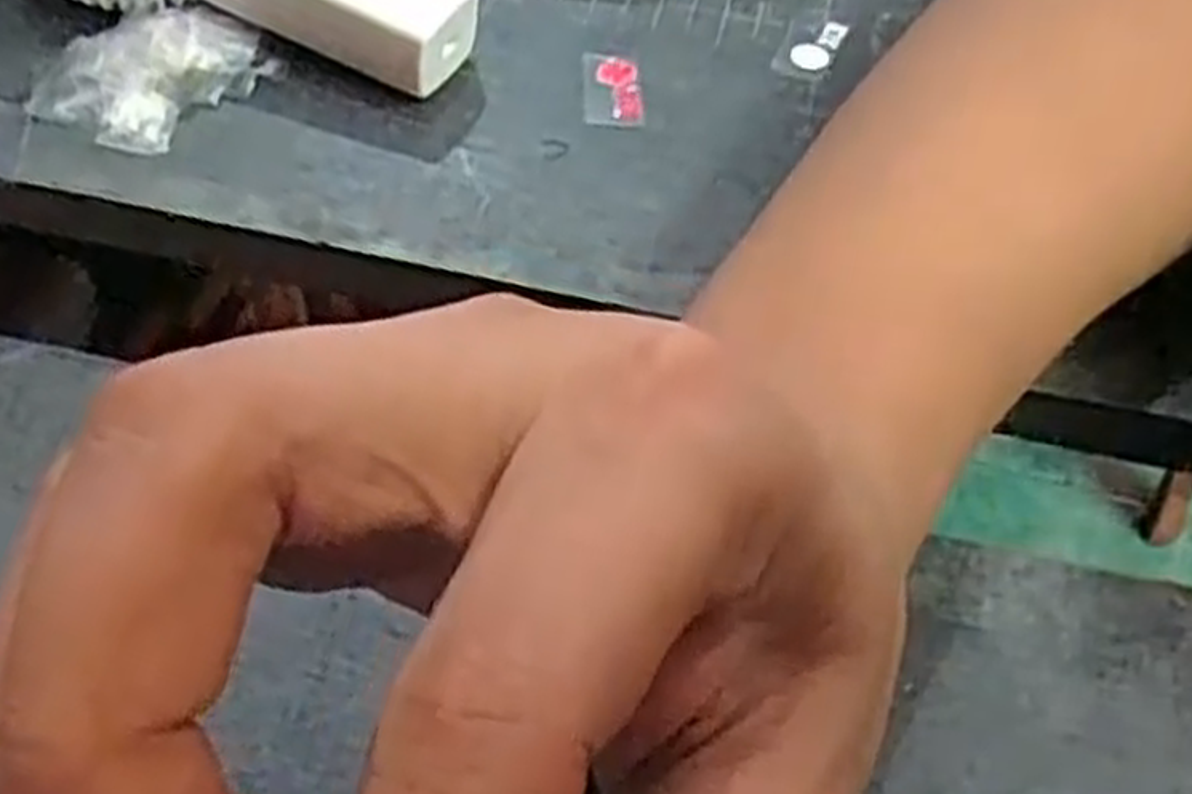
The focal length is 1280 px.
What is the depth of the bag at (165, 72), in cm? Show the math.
Edge pixels: (25, 103), (275, 63)
True size ≈ 6.9 cm
Size in pixels = √((275 − 25)² + (103 − 63)²) = 253 px
Depth = focal length × true size ÷ size in pixels = 1280 × 6.9 ÷ 253 = 34.9 cm
